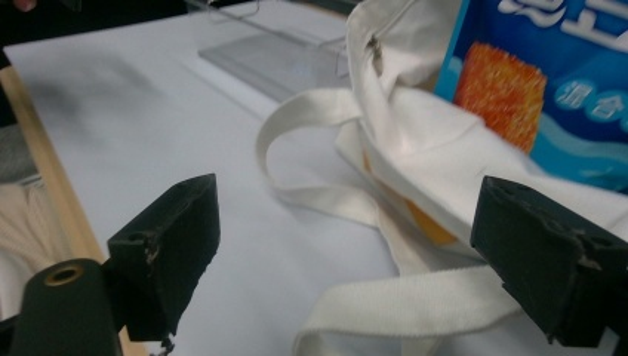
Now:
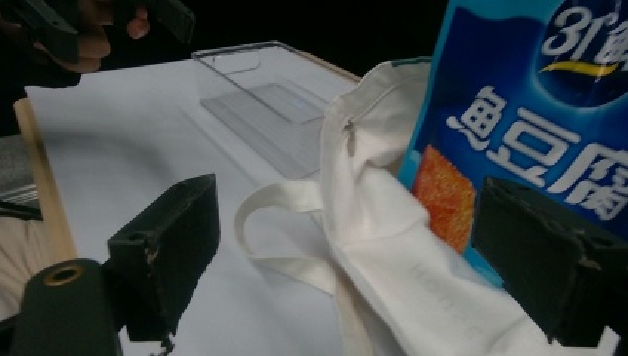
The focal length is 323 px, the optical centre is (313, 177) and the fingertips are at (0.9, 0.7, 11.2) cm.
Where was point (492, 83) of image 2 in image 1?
out of view
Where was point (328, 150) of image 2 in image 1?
[355, 62]
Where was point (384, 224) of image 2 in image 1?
[429, 136]
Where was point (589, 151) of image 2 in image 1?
out of view
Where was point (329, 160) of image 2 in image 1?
[358, 74]
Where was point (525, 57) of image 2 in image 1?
out of view
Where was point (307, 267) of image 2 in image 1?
[342, 199]
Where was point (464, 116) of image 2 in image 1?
out of view
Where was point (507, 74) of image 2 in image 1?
out of view
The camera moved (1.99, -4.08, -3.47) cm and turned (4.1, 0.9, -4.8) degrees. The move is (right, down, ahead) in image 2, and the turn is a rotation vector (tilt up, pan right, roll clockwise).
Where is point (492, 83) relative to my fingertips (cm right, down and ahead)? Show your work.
Match in image 1: out of view, so can't triangulate
Estimated depth ≈ 20.8 cm
Right of the camera = (x − centre x) × depth ÷ focal length = (492 − 313) × 20.8 ÷ 323 = 11.5 cm
Down from the camera = (y − centre y) × depth ÷ focal length = (83 − 177) × 20.8 ÷ 323 = -6.1 cm
From the fingertips = (right, down, depth) − fingertips = (11.5, -6.1, 20.8) − (0.9, 0.7, 11.2) = (10.6, -6.8, 9.6) cm
Between the fingers? no
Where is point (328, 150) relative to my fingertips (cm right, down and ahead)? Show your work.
Match in image 1: (355, 62)
Lens distortion: small
Without the rotation = (355, 62) rotated by (-4.1, -0.9, 4.8) degrees = (357, 91)
Parallax in y = 91 − 150 = -59 px
Pixels from centre = 91 − 177 = -86 px
Depth = (focal length × move down − pixels from centre × move ahead) ÷ parallax = (323 × (-4.08) − (-86) × (-3.47)) ÷ (-59) = (-1317.84 − 298.42) ÷ (-59) = -1616.26 ÷ (-59) = 27.4 cm
Right of the camera = (x − centre x) × depth ÷ focal length = (328 − 313) × 27.4 ÷ 323 = 1.3 cm
Down from the camera = (y − centre y) × depth ÷ focal length = (150 − 177) × 27.4 ÷ 323 = -2.3 cm
From the fingertips = (right, down, depth) − fingertips = (1.3, -2.3, 27.4) − (0.9, 0.7, 11.2) = (0.4, -3.0, 16.2) cm
Between the fingers? no
